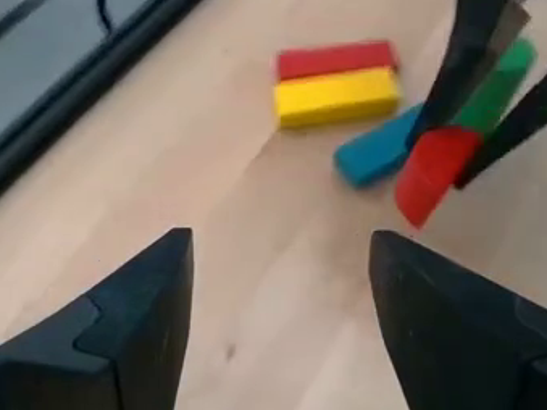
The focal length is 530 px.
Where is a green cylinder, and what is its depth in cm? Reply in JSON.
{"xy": [481, 113], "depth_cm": 24.9}
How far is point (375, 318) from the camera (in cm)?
26.2
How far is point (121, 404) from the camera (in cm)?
6.3
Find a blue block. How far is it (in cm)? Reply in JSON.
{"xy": [370, 157], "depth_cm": 29.7}
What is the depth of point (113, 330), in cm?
6.6
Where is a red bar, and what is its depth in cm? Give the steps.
Pixel: (305, 62)
Edge pixels: (279, 65), (393, 54)
Size in the image = √((393 - 279)² + (65 - 54)²) = 115 px
Real size ≈ 7.3 cm
Distance = focal length · real size / size in the image = 530 · 7.3 / 115 = 33.6 cm
